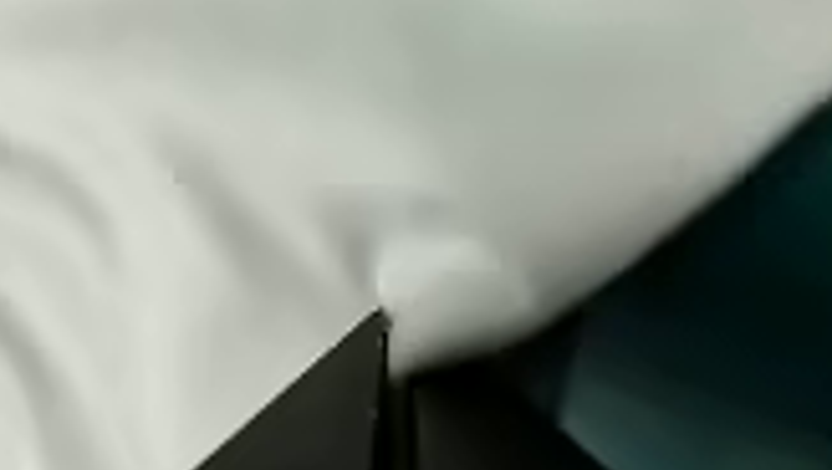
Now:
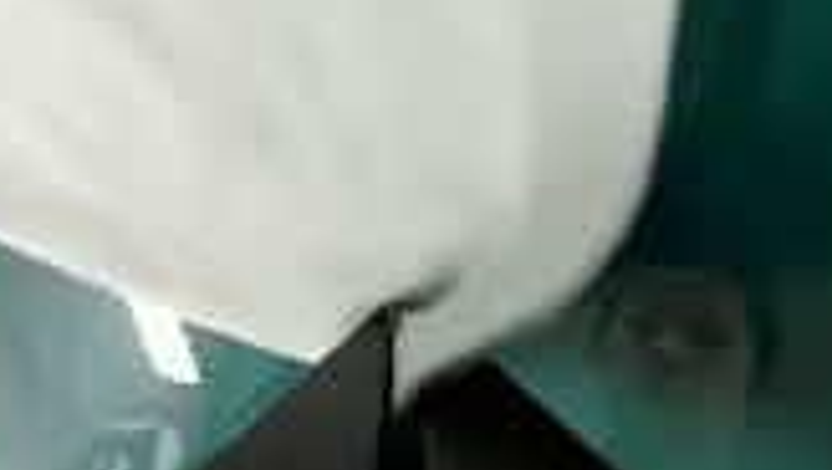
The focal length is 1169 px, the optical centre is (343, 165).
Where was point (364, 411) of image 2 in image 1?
on the gripper
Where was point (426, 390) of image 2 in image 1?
on the gripper
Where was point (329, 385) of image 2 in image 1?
on the gripper
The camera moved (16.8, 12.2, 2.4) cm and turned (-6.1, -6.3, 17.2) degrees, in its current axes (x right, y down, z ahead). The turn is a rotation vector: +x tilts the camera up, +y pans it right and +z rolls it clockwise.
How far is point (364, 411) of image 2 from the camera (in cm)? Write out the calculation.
Match in image 1: it moves with the camera, so can't triangulate
Estimated depth: about 13.1 cm
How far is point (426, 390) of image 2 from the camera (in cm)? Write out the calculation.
Match in image 1: it moves with the camera, so can't triangulate
Estimated depth: about 13.8 cm
